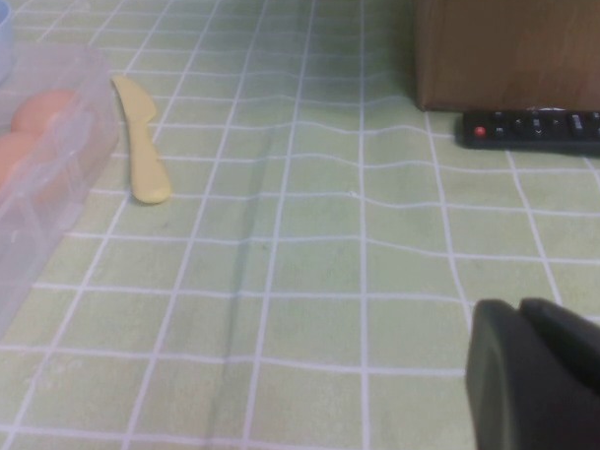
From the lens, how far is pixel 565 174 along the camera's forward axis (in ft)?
1.222

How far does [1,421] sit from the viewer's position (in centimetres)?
25.1

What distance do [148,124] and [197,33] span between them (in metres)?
0.160

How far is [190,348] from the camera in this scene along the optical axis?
0.277 metres

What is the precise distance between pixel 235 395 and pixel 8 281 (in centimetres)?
12.8

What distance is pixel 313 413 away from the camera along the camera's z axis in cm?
24.8

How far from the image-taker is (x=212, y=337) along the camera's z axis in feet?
0.925

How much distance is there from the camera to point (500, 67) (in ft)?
1.328

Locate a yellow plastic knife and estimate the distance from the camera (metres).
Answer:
[141, 144], 0.405 metres

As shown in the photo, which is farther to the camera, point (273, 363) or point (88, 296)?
point (88, 296)

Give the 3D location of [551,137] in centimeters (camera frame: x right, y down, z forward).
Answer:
(16.1, -5.6, 39.0)

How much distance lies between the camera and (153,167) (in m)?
0.384

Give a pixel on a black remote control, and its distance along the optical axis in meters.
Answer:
(535, 127), 0.398 meters

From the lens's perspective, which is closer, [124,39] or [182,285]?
[182,285]

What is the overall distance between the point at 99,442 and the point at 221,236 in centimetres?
13.1

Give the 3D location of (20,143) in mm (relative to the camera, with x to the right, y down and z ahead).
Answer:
(-164, -48, 348)

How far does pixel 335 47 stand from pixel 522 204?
235 millimetres

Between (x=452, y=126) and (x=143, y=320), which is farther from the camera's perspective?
(x=452, y=126)

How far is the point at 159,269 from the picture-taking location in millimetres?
319
